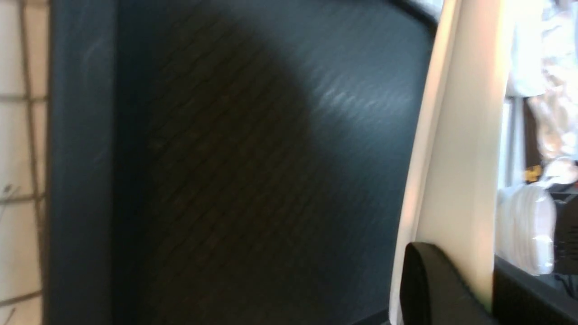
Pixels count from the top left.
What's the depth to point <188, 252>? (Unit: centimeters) About 21.7 centimeters.
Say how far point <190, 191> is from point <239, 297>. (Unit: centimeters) Roughly 7.3 centimeters in a straight line.
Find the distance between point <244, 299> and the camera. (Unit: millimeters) It's 246 millimeters away.
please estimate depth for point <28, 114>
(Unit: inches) Close to 6.5 inches.
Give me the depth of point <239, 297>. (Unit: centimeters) 24.3 centimeters.
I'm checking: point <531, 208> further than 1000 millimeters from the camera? no
